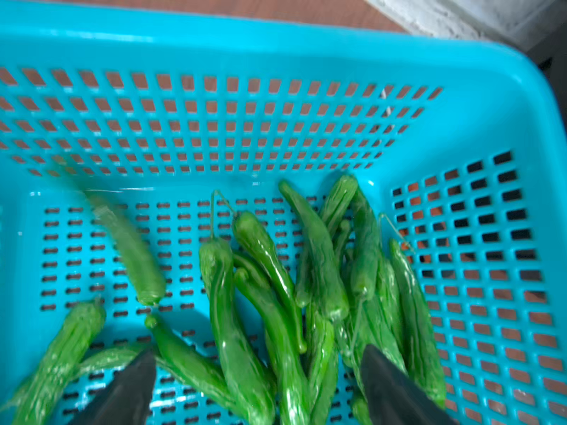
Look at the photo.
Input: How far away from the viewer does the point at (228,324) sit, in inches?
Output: around 5.9 inches
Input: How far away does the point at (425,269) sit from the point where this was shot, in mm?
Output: around 192 millimeters
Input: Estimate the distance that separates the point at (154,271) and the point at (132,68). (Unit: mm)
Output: around 114 millimeters
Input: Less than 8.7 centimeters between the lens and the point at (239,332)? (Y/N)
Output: N
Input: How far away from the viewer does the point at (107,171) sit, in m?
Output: around 0.157 meters
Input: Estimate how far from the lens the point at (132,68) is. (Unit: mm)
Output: around 98 millimeters
